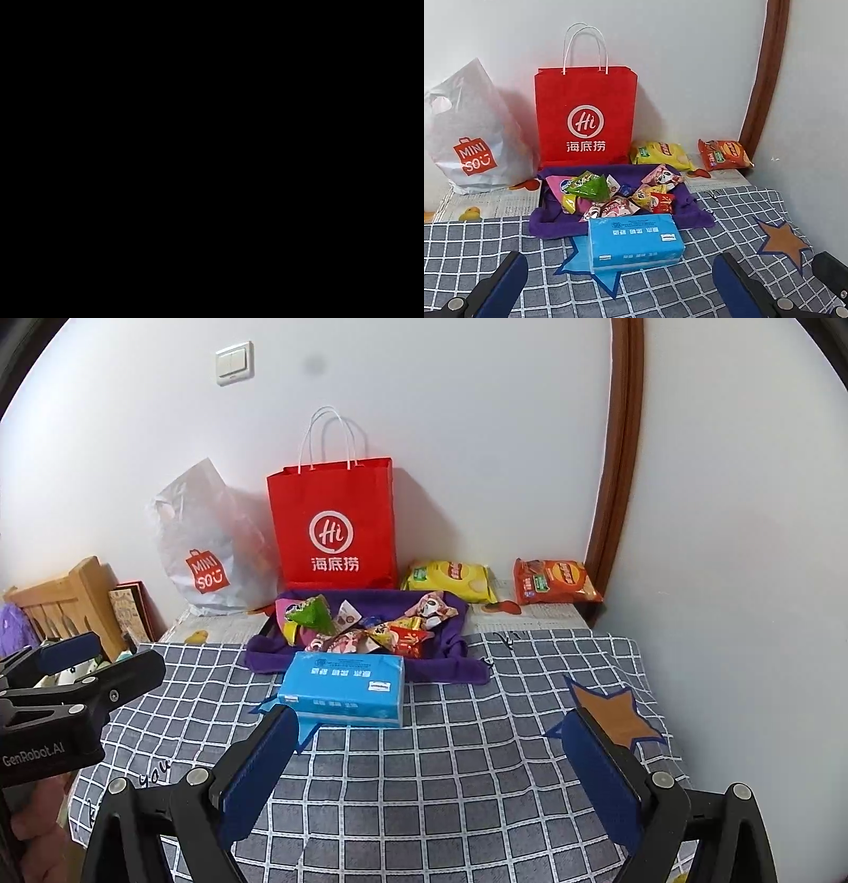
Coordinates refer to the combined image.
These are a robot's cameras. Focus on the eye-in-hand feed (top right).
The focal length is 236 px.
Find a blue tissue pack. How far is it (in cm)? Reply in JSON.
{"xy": [633, 240], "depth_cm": 37.6}
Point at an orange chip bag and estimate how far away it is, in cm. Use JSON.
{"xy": [725, 154], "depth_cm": 70.6}
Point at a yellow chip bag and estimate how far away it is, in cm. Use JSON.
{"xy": [660, 154], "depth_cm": 65.8}
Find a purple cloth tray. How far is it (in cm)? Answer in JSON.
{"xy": [547, 225], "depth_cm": 41.5}
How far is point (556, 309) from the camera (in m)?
0.320
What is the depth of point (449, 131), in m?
0.403
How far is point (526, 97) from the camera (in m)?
0.549
